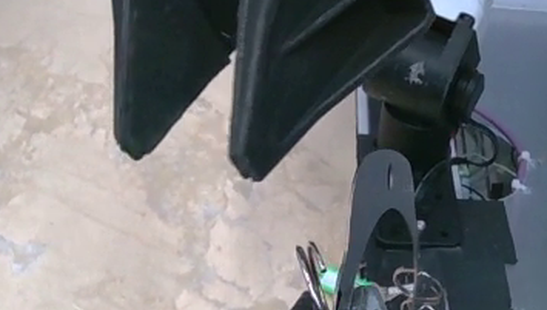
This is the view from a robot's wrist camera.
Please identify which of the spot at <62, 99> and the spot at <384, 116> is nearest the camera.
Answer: the spot at <384, 116>
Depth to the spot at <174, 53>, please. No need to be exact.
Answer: 9 inches
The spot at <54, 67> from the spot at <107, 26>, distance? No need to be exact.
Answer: 3 inches
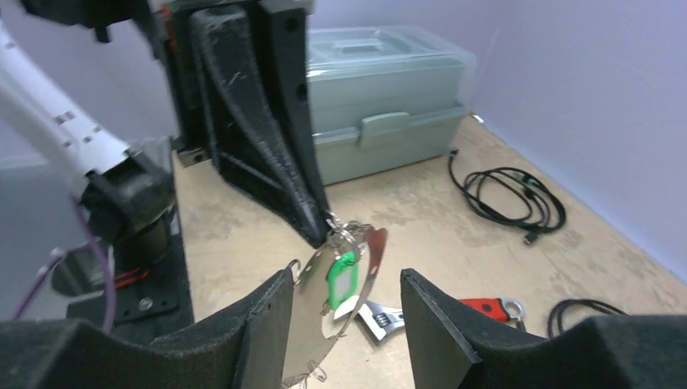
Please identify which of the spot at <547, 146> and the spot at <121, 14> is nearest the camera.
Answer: the spot at <121, 14>
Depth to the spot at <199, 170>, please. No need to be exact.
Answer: 26 inches
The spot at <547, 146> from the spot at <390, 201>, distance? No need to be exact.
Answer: 16 inches
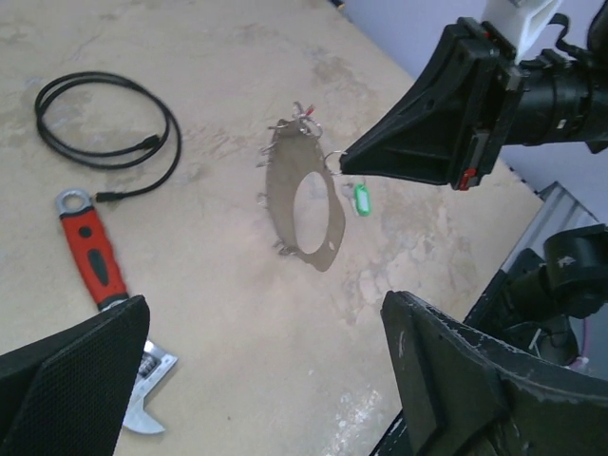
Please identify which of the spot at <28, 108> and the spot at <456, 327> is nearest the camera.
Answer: the spot at <456, 327>
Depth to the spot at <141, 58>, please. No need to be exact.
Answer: 22 inches
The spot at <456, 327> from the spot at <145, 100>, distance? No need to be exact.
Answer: 20 inches
